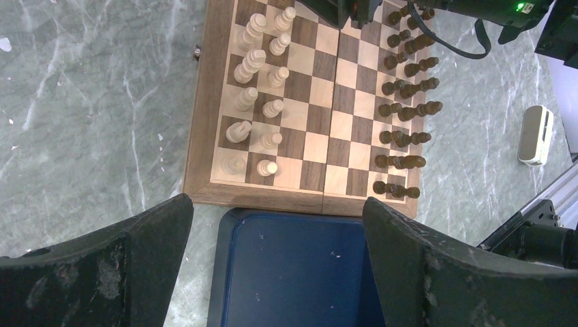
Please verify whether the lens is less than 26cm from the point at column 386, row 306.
Yes
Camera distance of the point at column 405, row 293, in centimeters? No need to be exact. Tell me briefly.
The point at column 405, row 293 sits 10cm from the camera.
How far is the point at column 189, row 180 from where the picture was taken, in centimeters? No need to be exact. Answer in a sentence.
The z-distance from the camera to the point at column 189, row 180 is 27cm.
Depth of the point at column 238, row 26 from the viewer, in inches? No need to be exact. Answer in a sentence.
From the viewpoint of this photo, the point at column 238, row 26 is 11in away.
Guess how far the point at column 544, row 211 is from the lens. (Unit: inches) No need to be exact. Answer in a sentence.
Looking through the camera, the point at column 544, row 211 is about 21in away.
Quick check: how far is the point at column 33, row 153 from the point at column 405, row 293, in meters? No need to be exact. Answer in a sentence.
Measured in 3D, the distance from the point at column 33, row 153 to the point at column 405, row 293 is 0.29m.
